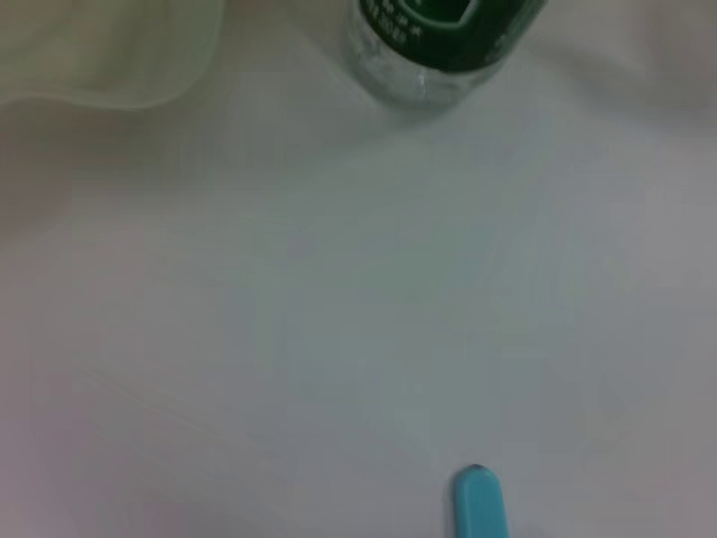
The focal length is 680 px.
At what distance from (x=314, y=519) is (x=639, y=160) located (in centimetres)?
18.0

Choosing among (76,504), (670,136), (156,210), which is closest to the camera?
(76,504)

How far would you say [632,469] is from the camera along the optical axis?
0.23 metres

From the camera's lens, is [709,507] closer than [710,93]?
Yes

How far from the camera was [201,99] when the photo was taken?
0.24 m

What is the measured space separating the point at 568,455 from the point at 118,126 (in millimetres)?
185

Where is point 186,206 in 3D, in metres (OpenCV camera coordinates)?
(-0.054, -0.022, 0.225)

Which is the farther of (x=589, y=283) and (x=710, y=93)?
(x=710, y=93)

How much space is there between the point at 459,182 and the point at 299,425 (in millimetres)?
104

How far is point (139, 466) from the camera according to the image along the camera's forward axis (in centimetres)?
20.2

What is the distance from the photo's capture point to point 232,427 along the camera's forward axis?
209mm

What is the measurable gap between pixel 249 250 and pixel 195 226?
1.9 centimetres

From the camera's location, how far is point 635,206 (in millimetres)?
259

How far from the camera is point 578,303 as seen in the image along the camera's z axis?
0.799 feet

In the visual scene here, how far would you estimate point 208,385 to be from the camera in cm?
21.1

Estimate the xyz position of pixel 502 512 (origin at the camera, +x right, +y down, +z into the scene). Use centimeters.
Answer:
(4.7, 7.5, 21.3)

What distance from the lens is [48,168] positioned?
22.0 cm

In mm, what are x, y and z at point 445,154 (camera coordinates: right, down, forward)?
(35, -43, 250)

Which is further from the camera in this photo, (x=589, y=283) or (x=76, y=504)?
(x=589, y=283)

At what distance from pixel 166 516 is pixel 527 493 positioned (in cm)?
11.2

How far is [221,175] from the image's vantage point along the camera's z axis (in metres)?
0.23

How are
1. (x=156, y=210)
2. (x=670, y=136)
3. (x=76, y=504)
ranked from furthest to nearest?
(x=670, y=136) > (x=156, y=210) > (x=76, y=504)

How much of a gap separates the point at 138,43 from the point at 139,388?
0.384ft
